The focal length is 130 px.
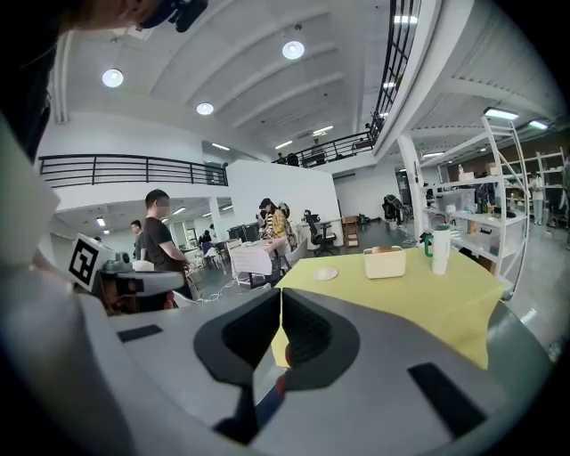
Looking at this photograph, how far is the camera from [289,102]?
5013mm

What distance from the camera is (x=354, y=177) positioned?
18.377 ft

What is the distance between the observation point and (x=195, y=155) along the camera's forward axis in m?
4.266

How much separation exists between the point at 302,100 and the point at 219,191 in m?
5.633

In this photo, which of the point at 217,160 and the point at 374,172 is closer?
the point at 374,172

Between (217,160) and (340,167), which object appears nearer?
(340,167)

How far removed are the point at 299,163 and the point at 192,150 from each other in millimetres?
4565

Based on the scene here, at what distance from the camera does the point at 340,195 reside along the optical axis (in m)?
5.990

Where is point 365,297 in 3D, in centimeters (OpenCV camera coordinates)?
(36.9, 33.5, 49.8)

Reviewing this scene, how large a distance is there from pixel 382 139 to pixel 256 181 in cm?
421.0

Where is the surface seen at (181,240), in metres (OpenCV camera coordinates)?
(-6.385, 1.174, 7.187)

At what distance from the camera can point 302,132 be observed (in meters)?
7.506

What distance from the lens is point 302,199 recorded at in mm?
4107

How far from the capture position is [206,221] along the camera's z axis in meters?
7.495

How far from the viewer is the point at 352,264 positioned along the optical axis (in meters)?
0.831

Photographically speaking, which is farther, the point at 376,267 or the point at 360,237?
the point at 360,237

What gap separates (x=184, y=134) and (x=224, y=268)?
505.6 centimetres

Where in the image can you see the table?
(427, 298)
